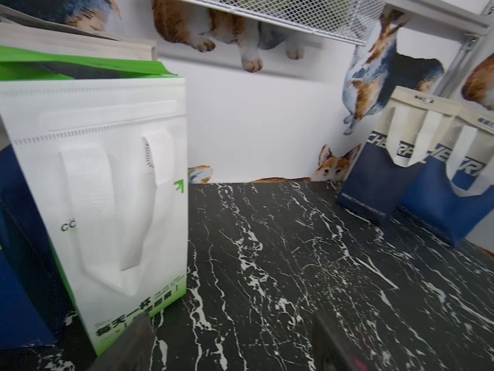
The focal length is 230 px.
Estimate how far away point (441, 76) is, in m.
0.631
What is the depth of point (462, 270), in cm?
48.1
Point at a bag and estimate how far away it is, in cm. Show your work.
Location: (106, 195)
Edge pixels: (35, 201), (185, 144)
Apparent span = √((185 − 35)² + (201 − 144)²) = 160 px
Actual span ≈ 11.6 cm
Distance = focal length × actual span ÷ apparent span = 230 × 11.6 ÷ 160 = 16.7 cm
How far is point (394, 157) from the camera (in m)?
0.471
